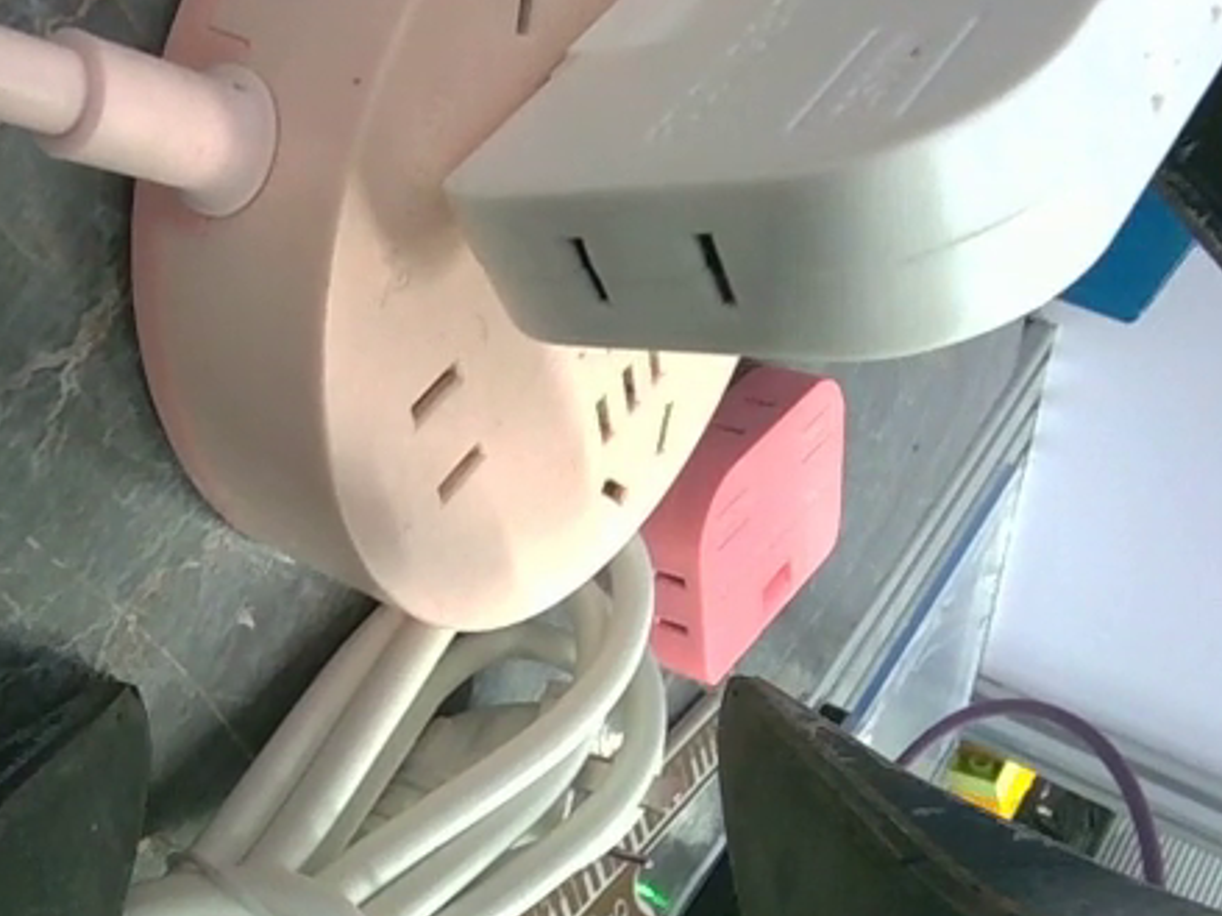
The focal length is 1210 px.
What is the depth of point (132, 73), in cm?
9.8
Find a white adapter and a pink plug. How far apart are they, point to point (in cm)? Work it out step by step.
White adapter: pixel (822, 162), depth: about 8.1 cm
Pink plug: pixel (741, 527), depth: about 25.6 cm
Gap in the image plane: about 4.5 cm
Depth gap = 25.6 - 8.1 = 17.5 cm
Distance = sqrt(gap in the image plane^2 + depth gap^2) = sqrt(4.5^2 + 17.5^2) = 18.1 cm
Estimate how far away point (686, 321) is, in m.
0.10
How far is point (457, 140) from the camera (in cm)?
11.5
